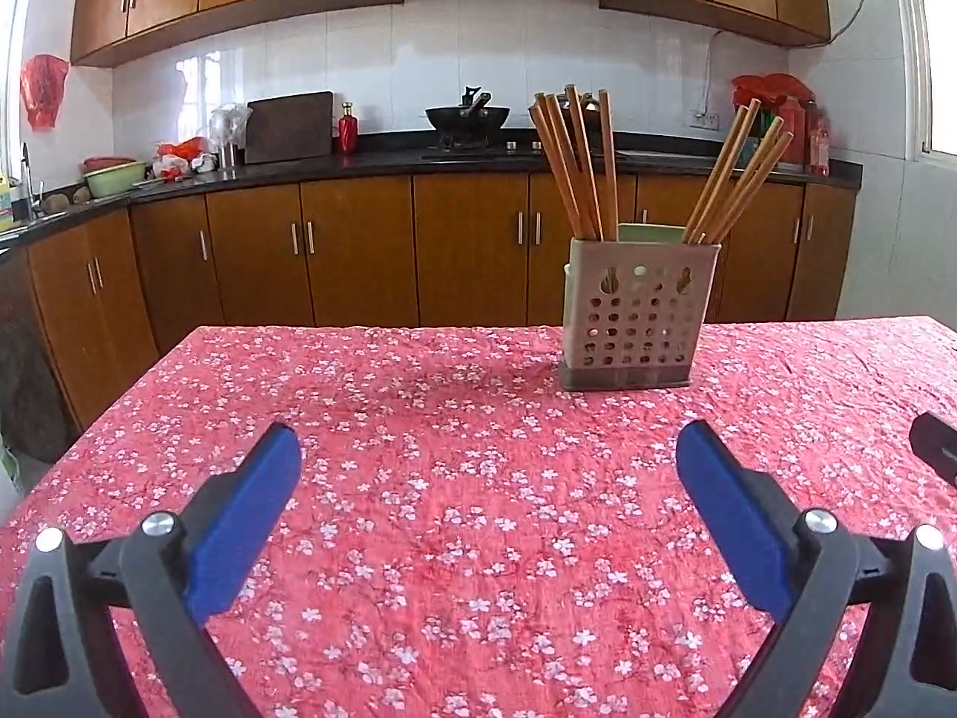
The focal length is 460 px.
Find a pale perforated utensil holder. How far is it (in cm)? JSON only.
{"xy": [638, 294], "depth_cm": 38.0}
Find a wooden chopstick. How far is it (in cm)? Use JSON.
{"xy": [712, 193], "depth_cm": 34.4}
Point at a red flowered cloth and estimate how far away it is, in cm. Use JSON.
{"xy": [489, 582], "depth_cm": 22.2}
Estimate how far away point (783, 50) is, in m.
1.847
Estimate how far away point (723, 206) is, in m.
0.344
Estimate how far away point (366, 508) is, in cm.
27.3
